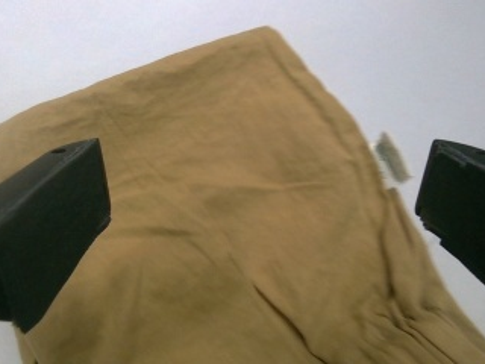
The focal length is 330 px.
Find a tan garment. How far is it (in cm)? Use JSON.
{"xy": [222, 228], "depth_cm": 14.1}
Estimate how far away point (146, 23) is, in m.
0.219
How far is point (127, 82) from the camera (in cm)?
16.2
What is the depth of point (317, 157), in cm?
16.0
